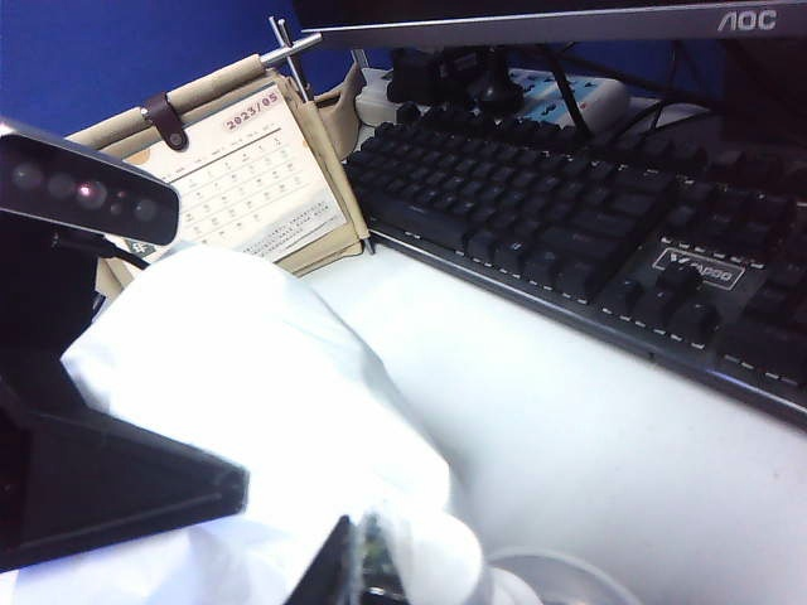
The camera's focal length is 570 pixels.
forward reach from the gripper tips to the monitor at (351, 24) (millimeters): 378
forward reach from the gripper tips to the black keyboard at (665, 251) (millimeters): 221
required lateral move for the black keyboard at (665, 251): right
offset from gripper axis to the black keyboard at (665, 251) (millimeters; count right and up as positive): (142, -59)
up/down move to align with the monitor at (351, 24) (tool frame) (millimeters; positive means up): 36
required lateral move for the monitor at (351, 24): left
